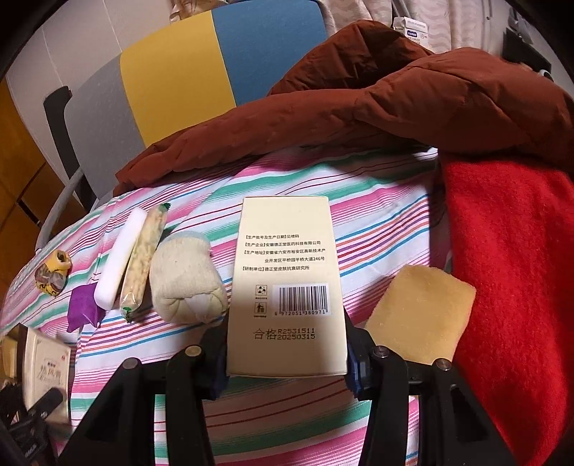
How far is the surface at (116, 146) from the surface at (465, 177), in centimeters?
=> Approximately 99.4 centimeters.
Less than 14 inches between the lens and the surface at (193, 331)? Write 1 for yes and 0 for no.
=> 1
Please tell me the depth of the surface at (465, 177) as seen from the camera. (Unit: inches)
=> Approximately 5.0 inches.
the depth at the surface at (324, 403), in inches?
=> Approximately 4.4 inches.
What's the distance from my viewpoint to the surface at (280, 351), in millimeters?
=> Approximately 82 millimeters.
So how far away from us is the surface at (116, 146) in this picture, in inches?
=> Approximately 23.4 inches.
